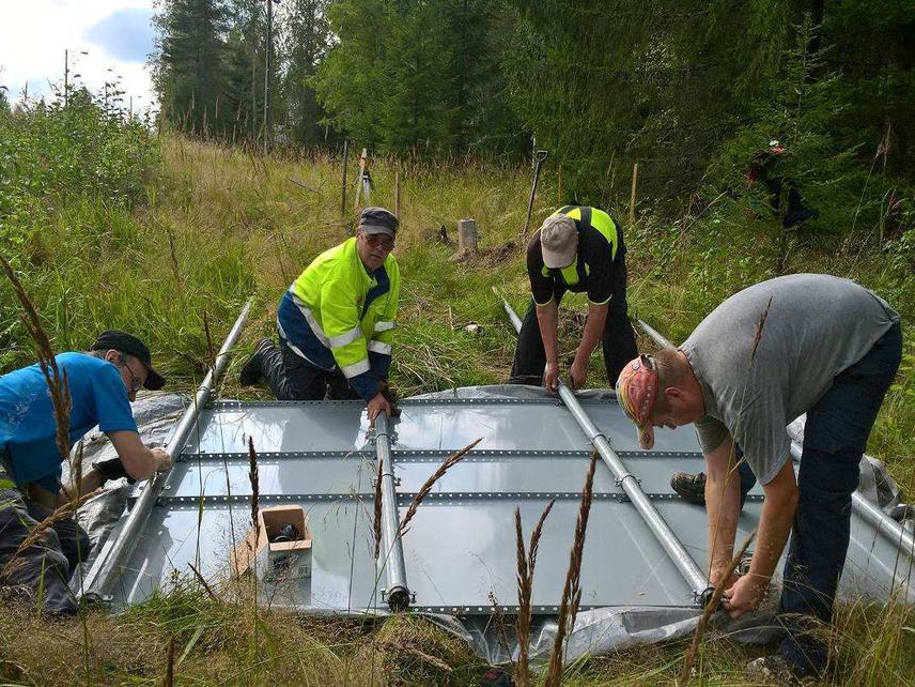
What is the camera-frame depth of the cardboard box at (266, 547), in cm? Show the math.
Edge pixels: (231, 549), (311, 548)
Actual span across the line of sight ≈ 29.2 cm
Span in pixels = √((311 - 231)² + (549 - 548)²) = 80 px
Focal length ≈ 780 px
Distance from the camera = focal length · actual span / span in pixels = 780 · 29.2 / 80 = 284.7 cm
